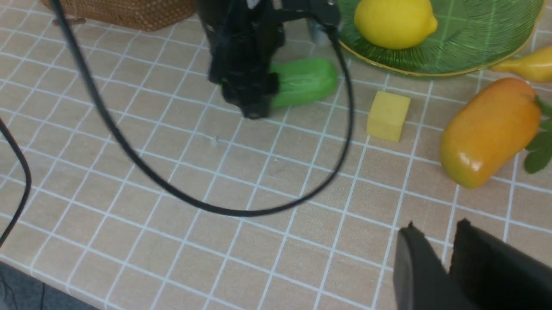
The 3D distance between the surface at <440, 137> and the surface at <130, 47> comes to 40.5 centimetres.
As far as I can tell, the surface at <349, 241> is 37.5 centimetres from the camera.
From the viewpoint of this photo, the surface at <347, 69> is 46.0 centimetres away.
